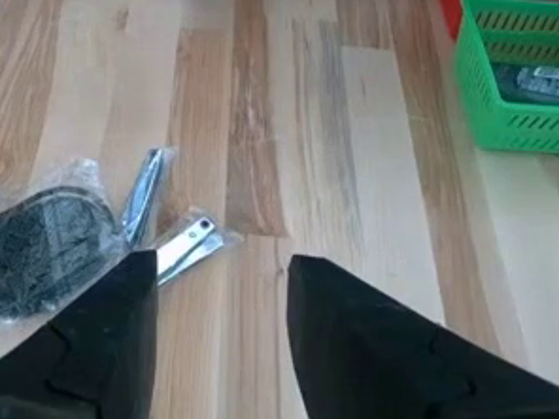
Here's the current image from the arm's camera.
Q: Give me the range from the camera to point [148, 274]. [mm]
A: 93 millimetres
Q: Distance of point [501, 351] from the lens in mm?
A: 384 millimetres
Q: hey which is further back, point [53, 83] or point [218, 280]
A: point [53, 83]
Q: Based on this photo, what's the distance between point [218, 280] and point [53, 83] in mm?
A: 199 millimetres
